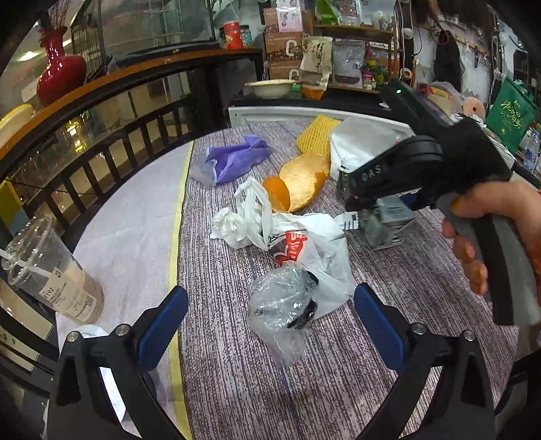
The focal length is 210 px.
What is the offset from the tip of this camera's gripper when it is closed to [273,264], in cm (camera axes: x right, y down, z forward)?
(0.3, 0.4, 8.5)

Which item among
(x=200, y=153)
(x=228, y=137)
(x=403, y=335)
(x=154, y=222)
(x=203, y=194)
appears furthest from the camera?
(x=228, y=137)

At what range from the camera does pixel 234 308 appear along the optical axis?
18.3 cm

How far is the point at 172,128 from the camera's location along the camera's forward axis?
124.4 centimetres

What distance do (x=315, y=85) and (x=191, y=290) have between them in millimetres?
776

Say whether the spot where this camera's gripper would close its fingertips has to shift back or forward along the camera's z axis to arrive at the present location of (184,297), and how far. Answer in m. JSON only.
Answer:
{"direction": "back", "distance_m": 0.027}

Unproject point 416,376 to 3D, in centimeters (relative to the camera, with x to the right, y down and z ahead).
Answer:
(4.5, 4.7, 4.0)

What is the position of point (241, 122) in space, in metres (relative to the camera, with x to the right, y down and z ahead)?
(-0.128, -0.460, 0.823)

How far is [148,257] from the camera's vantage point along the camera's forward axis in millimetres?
235

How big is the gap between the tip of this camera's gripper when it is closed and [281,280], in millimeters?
18

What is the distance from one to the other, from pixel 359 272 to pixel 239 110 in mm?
833

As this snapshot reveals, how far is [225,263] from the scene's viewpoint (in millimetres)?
222

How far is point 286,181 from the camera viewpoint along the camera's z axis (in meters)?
0.26

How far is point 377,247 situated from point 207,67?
1437 mm

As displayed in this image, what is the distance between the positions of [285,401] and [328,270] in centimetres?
11.4

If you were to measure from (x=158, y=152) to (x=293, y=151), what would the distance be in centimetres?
116.8

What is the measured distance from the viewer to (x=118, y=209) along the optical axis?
1.080 feet

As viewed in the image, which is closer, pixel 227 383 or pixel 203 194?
pixel 227 383

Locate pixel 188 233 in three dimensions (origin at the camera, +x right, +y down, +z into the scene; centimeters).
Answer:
(-10.9, 0.8, 26.0)

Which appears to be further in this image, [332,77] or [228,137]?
[332,77]

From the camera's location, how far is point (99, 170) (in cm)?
84.2

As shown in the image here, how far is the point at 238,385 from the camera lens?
0.426 ft

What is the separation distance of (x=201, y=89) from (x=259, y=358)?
4.916 ft

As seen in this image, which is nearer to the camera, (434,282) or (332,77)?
(434,282)

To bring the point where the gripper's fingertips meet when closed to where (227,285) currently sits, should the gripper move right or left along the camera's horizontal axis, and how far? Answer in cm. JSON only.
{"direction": "left", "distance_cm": 4.4}

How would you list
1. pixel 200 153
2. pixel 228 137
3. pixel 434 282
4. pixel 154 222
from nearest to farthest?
pixel 434 282, pixel 154 222, pixel 200 153, pixel 228 137

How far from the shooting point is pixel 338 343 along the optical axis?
14.9cm
